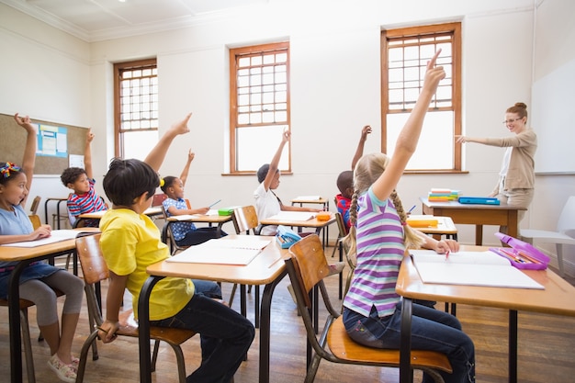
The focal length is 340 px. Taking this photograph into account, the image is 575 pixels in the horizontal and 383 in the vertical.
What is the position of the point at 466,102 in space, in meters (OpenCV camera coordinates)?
(2.29, -1.14, 4.31)

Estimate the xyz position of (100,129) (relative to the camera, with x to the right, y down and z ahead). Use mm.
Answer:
(-3302, -1087, 5926)

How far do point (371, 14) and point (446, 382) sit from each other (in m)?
4.68

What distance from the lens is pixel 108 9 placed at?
5.09 meters

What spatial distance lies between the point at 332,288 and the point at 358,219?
1876 millimetres

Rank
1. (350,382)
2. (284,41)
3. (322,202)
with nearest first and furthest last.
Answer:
(350,382), (322,202), (284,41)

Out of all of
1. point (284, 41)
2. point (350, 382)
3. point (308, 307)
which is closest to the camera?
point (308, 307)

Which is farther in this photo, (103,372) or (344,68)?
(344,68)

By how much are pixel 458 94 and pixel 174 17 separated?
4426 millimetres

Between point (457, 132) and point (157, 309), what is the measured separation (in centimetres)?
442

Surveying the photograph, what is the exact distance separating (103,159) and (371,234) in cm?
600

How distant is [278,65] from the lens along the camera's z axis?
5.13 m

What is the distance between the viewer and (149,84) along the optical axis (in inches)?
230

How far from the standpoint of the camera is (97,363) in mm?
1759

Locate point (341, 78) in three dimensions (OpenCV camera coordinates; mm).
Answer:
(756, -1589, 4719)

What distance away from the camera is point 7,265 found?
161 cm

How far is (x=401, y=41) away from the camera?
182 inches

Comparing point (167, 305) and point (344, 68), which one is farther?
point (344, 68)

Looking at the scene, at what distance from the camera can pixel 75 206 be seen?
3.22 meters

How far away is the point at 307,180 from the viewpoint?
491 centimetres

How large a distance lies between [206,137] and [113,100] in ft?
6.90

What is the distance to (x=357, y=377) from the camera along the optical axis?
162 cm

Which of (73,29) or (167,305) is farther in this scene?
(73,29)
